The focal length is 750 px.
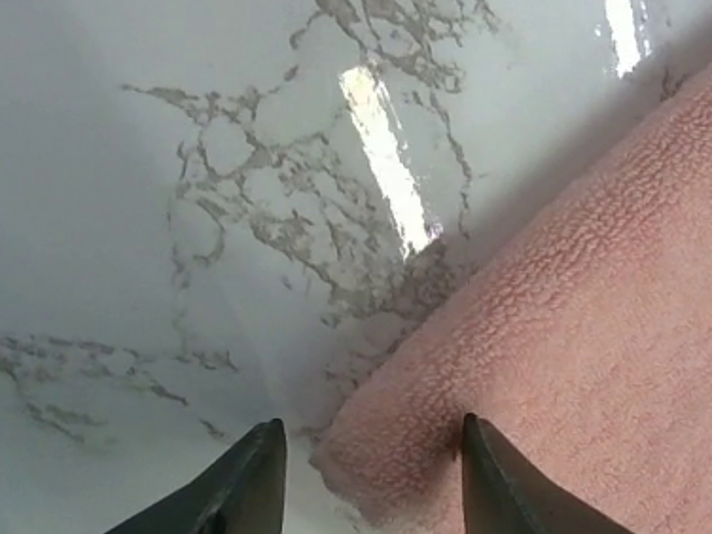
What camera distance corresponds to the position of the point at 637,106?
159mm

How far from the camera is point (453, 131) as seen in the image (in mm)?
147

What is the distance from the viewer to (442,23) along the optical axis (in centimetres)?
14.0

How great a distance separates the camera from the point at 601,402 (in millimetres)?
164

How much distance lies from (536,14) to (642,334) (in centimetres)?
7.1

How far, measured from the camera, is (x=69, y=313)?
13.4 cm

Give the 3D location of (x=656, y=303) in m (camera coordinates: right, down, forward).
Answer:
(0.065, 0.008, 0.158)

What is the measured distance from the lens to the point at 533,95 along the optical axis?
15.0 cm

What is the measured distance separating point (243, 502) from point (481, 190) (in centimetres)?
8.3

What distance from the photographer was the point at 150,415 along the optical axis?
14.4 cm

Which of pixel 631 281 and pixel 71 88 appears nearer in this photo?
pixel 71 88

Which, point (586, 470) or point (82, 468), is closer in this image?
point (82, 468)

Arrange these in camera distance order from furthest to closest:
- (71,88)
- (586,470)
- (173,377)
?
(586,470) → (173,377) → (71,88)

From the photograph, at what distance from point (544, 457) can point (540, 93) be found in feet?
0.256

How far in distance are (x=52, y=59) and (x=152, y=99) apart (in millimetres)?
16

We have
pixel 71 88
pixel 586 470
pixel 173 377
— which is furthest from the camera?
pixel 586 470

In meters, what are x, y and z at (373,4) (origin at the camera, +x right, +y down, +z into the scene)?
(0.003, -0.046, 0.135)

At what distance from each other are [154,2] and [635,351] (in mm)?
118

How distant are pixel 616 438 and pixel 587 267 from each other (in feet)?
0.157

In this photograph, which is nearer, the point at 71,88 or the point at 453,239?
the point at 71,88

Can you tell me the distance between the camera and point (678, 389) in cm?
17.0

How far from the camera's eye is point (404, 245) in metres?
0.151

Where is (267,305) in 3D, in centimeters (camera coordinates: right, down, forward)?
(-1.7, 0.8, 14.6)
